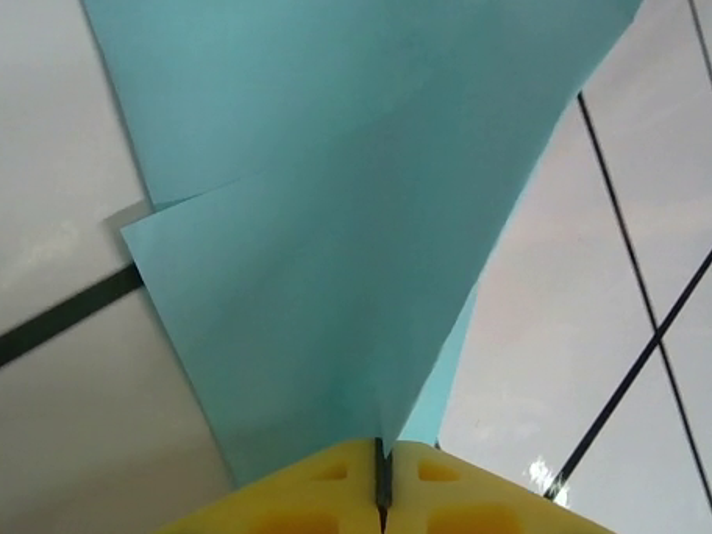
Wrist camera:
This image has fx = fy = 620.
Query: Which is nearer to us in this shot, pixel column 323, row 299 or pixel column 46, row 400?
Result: pixel column 46, row 400
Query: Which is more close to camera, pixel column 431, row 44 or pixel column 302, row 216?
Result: pixel column 302, row 216
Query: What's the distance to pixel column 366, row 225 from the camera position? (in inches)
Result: approximately 4.5 inches
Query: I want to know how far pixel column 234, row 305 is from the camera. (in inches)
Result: approximately 4.0 inches
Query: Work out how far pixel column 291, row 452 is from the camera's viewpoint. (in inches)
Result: approximately 4.1 inches
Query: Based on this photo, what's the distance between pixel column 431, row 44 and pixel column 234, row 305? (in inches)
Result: approximately 2.8 inches
